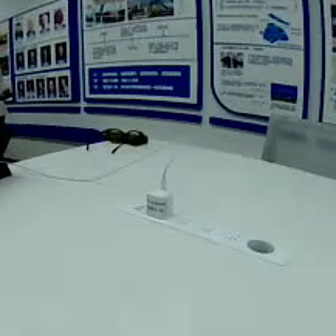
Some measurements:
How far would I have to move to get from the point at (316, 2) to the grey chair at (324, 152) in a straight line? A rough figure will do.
4ft

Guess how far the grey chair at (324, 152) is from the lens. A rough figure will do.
3ft

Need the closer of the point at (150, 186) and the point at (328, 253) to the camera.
The point at (328, 253)

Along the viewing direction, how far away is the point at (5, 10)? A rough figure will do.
11ft

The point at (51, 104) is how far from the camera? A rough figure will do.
11ft

